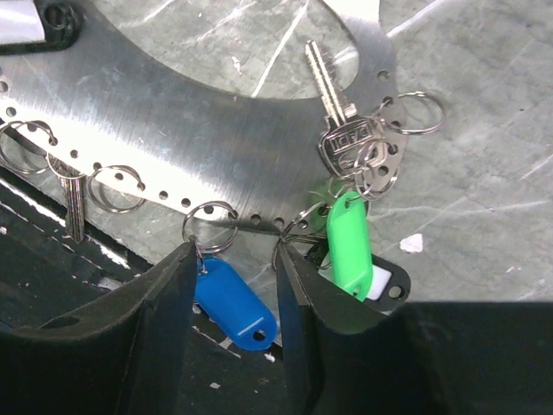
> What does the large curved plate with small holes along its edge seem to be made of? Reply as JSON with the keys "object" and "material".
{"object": "curved plate with holes", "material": "metal"}
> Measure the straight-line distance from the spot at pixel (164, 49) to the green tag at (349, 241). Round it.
about 10 cm
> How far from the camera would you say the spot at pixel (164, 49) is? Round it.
about 14 cm
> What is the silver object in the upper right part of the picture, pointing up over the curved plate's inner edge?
A metal key
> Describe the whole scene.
A curved, shiny plate with a row of small holes lies on a scuffed grey surface, with rings, keys and coloured tags attached along its edge. Two dark gripper fingers reach in from the bottom of the view, close to a blue tag. A dark, worn area fills the lower left.
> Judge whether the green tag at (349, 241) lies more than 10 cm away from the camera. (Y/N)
Y
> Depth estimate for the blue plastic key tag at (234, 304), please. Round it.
about 16 cm
